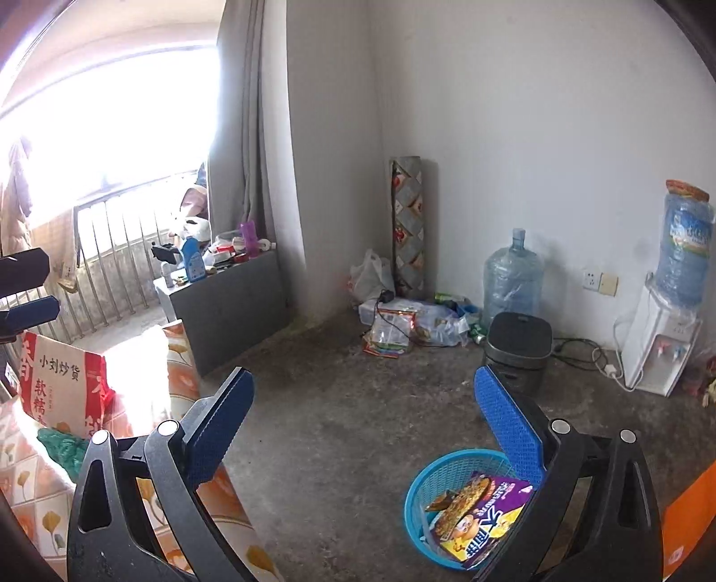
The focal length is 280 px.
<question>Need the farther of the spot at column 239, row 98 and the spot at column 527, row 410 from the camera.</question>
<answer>spot at column 239, row 98</answer>
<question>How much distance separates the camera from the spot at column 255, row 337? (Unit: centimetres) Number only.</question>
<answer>125.1</answer>
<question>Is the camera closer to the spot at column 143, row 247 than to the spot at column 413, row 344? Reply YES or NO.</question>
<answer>NO</answer>
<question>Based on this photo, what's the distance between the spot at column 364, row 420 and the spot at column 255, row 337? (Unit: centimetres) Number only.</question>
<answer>71.6</answer>
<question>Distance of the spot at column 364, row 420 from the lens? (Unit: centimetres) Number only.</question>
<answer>81.4</answer>
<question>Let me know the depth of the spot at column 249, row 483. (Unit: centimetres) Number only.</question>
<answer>58.8</answer>
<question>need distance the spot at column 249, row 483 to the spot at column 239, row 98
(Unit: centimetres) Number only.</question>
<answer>170.2</answer>
